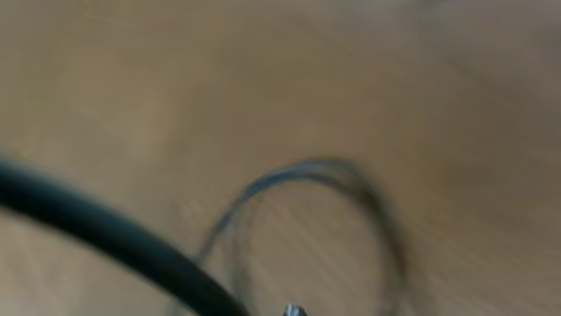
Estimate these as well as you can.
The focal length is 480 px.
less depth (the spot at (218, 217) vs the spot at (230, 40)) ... spot at (218, 217)
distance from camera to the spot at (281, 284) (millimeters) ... 364
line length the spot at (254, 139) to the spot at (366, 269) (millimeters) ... 168
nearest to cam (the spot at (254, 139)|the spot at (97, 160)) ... spot at (254, 139)
